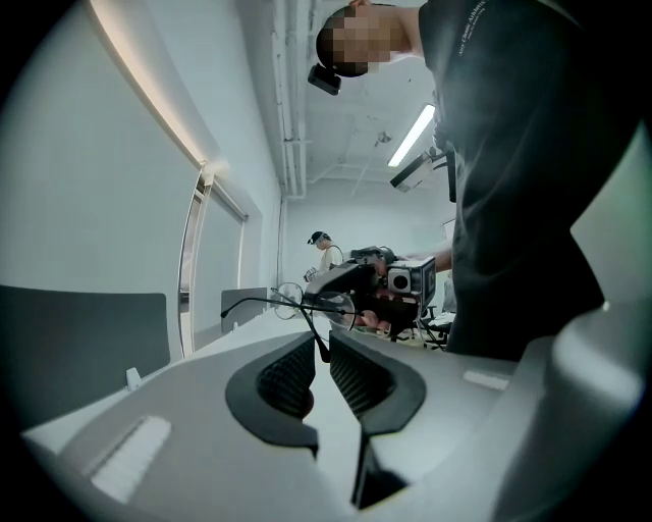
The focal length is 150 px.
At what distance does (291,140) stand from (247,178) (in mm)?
814

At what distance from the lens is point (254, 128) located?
100.5 cm

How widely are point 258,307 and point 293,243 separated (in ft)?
4.521

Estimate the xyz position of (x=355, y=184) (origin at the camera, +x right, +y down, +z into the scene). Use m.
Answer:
(0.514, -1.322, 2.499)

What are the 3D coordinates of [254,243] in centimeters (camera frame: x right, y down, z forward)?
(-70.6, -16.3, 143.5)

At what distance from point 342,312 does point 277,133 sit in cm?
191.2

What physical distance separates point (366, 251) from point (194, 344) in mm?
1015

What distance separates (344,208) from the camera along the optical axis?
2.459 m

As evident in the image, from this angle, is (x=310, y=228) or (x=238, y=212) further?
(x=310, y=228)

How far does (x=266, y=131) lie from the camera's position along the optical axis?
50.47 inches

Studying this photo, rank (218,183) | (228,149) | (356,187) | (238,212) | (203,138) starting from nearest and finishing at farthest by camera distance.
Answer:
(203,138), (228,149), (218,183), (238,212), (356,187)

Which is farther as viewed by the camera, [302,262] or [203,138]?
[302,262]

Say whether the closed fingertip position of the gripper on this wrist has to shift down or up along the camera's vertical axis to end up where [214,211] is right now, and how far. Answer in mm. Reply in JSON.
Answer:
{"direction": "up", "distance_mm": 384}

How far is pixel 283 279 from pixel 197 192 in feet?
5.776

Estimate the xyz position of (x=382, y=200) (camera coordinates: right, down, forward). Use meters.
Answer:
(0.994, -1.038, 2.498)

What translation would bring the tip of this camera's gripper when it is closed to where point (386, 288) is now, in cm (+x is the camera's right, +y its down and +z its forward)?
(8.0, -1.3, 10.0)

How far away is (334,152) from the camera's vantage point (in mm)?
1819

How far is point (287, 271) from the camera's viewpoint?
2350 mm

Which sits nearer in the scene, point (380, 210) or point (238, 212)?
point (238, 212)

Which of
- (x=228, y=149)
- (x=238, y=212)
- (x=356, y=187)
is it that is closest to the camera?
(x=228, y=149)

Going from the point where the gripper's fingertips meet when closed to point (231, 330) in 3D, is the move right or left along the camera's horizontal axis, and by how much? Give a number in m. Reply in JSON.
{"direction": "left", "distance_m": 0.527}

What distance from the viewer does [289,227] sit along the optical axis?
7.934ft

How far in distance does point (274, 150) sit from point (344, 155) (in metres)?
0.940

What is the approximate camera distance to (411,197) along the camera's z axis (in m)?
2.531

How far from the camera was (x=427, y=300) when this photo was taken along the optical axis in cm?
18.4

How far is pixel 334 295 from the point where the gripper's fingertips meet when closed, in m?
0.058

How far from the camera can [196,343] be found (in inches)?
25.66
